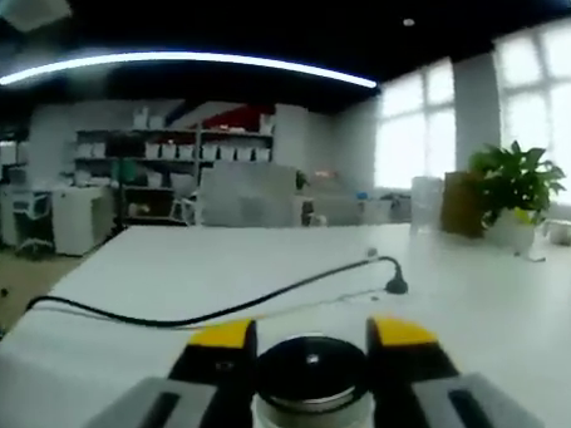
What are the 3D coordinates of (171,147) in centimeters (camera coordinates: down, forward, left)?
(-123.0, 453.9, 219.3)

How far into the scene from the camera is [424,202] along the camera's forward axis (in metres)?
0.853

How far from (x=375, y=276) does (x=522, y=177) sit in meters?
0.651

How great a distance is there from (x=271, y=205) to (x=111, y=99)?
498.6 cm

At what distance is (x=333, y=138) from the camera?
217.13 inches

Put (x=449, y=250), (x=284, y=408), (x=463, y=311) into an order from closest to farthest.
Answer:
1. (x=284, y=408)
2. (x=463, y=311)
3. (x=449, y=250)

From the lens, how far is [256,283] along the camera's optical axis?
412mm

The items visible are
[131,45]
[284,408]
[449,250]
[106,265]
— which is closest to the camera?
[284,408]

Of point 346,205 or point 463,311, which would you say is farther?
point 346,205

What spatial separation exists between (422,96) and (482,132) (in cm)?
121.1

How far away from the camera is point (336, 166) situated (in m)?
5.472

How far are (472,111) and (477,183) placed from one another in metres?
2.290

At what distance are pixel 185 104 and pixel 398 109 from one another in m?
3.997

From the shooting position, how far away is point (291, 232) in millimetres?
861

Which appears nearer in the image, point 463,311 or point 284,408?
point 284,408

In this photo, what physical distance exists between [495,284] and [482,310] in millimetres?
140

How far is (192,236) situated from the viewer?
724mm

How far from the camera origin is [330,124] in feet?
18.076

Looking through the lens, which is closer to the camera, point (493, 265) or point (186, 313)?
point (186, 313)

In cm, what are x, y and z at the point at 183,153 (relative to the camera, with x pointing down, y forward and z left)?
(-110.6, 458.3, 192.9)

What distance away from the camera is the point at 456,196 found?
0.862 meters

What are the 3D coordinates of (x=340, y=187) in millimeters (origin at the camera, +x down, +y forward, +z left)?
(-252, 2460, -526)

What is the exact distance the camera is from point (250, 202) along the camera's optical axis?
1.323 m
